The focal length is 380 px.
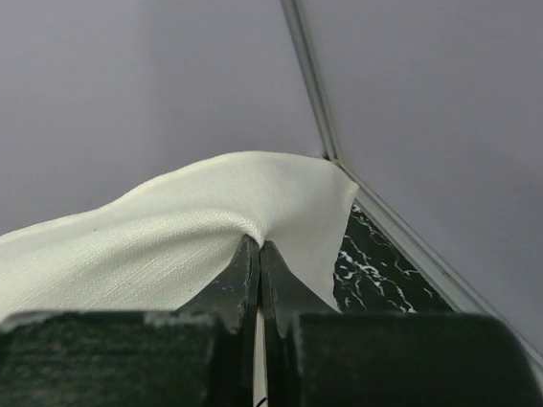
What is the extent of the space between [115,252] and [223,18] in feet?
1.999

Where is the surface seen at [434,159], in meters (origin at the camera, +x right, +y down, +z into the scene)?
(0.223, -0.060, 0.516)

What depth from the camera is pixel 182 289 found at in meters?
0.151

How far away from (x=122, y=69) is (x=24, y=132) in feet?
0.658

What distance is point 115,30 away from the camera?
0.596 meters

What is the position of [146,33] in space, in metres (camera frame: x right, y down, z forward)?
(-0.210, -0.285, 0.616)

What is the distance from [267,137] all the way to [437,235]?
0.405m

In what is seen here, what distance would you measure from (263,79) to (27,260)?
661 mm

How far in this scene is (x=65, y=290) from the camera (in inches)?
5.71

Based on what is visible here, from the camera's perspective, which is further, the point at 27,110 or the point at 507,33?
the point at 27,110

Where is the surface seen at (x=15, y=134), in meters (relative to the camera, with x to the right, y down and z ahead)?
(-0.439, -0.118, 0.627)

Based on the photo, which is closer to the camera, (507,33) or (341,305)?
(507,33)

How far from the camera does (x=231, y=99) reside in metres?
0.746

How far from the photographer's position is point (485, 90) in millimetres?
371

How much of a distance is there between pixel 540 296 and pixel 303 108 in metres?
0.555

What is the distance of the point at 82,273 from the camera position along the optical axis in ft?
0.479

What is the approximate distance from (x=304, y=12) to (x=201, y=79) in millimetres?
220

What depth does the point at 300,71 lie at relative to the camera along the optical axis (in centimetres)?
76.8

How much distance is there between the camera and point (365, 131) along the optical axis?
0.677 meters

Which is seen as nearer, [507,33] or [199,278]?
[199,278]

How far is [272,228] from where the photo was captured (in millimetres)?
150

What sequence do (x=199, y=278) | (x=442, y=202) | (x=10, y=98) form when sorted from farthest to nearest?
(x=10, y=98) > (x=442, y=202) > (x=199, y=278)

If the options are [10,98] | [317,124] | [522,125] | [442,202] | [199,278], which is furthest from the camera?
[317,124]
